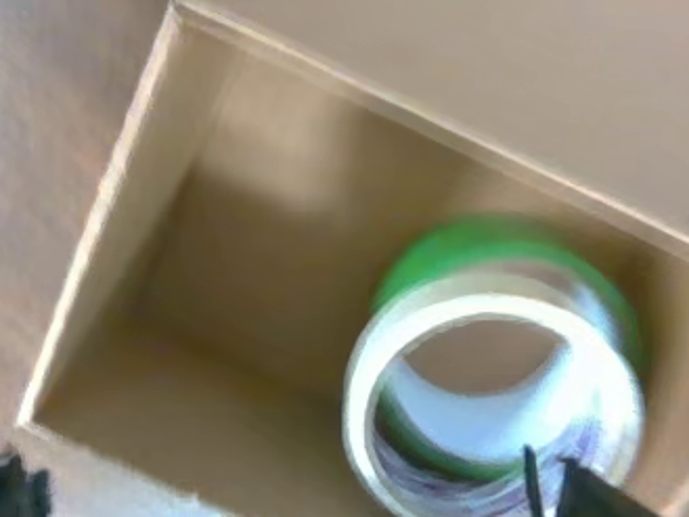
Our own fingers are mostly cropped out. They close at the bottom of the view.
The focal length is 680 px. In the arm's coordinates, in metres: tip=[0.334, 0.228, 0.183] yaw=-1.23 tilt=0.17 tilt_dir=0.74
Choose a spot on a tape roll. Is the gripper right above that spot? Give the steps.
Tape roll: pixel (518, 266)
Where the gripper would land: (328, 209)
Gap right in the picture ≈ 0.064 m
Gap up in the picture ≈ -0.007 m
Picture right, in the arm's axes = (cos(yaw), sin(yaw)) = (cos(-1.23), sin(-1.23)) = (0.334, -0.942)
Picture up, in the arm's axes = (-sin(yaw), cos(yaw)) = (0.942, 0.334)
Move = gap right · picture right + gap up · picture up = 0.064 · (0.334, -0.942) + (-0.007) · (0.942, 0.334) = (0.015, -0.063) m
Goal = tip + move = (0.334, 0.228) + (0.015, -0.063) = (0.349, 0.165) m
Distance to move = √(0.015² + (-0.063)²) = 0.065 m
Lined up (within 0.02 m)? 0.065 ≥ 0.02, so no
